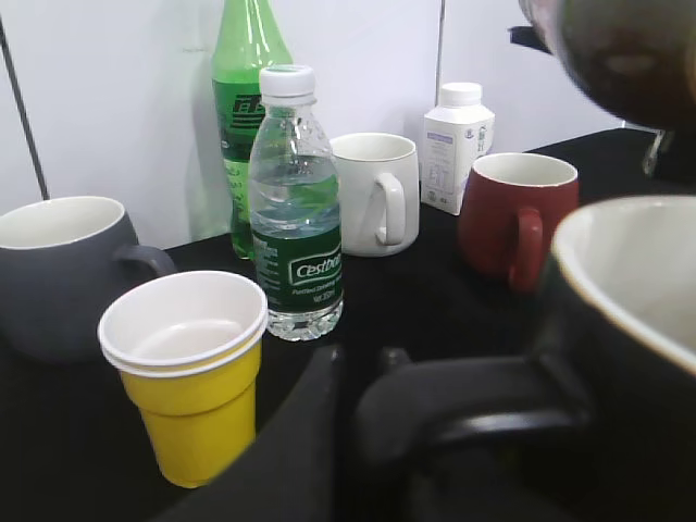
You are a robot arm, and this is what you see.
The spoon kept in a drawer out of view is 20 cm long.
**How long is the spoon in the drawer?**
20 cm

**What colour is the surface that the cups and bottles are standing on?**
Black

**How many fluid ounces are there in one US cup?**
There are 8 US fluid ounces in one US cup.

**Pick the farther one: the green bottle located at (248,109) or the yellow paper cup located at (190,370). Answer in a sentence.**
That's the green bottle.

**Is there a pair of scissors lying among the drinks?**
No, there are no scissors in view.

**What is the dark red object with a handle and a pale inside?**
A mug

